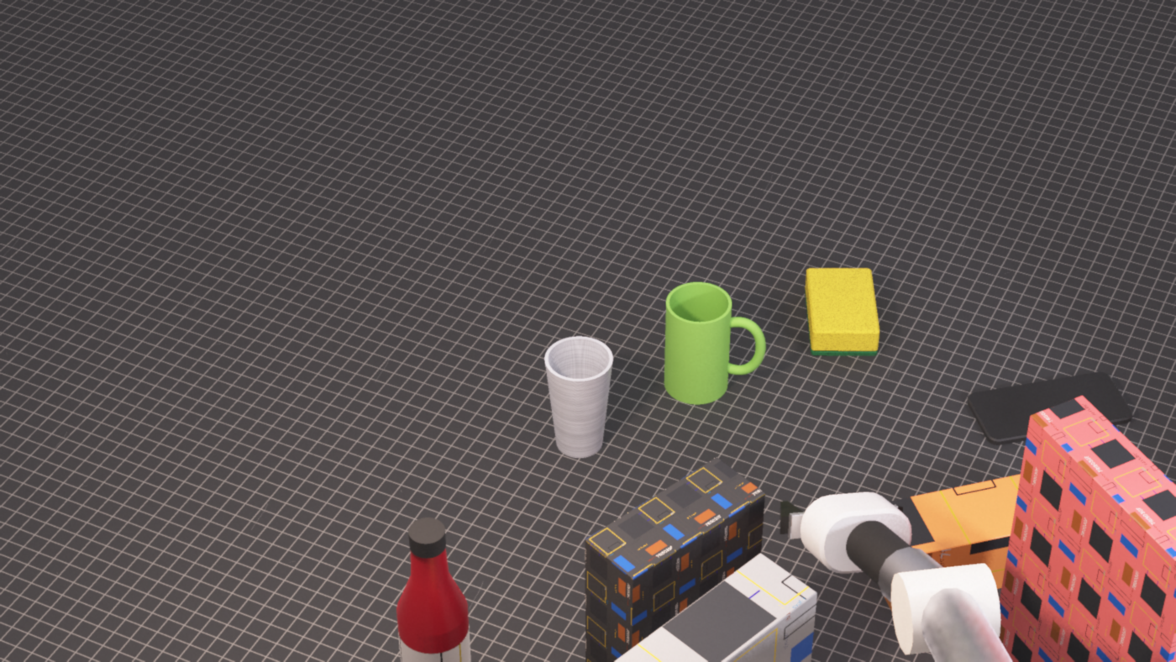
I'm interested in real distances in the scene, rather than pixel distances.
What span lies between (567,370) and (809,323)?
11.74 inches

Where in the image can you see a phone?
[1025,400]

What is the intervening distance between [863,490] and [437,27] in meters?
0.950

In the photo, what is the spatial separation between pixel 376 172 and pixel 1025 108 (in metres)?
0.776

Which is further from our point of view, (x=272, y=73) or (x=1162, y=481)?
(x=272, y=73)

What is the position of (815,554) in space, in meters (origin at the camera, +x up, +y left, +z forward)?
(-0.187, -0.189, 1.883)

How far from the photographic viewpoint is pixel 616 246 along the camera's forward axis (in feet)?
8.194

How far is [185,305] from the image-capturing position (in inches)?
95.36

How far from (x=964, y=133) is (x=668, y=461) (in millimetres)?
667

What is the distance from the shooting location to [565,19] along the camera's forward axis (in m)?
2.851

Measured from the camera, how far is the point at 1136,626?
181.6cm

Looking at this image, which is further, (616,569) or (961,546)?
(961,546)

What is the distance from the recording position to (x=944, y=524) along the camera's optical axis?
2.067 meters

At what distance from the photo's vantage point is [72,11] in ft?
9.416

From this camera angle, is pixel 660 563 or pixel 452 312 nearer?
pixel 660 563

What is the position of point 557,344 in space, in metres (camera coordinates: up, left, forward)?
(-0.014, 0.030, 2.202)

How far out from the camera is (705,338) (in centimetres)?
224.2

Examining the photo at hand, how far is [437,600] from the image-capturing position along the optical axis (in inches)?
73.47

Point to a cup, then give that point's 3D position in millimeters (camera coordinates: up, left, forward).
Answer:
[579, 393], at (-60, 8, 2173)
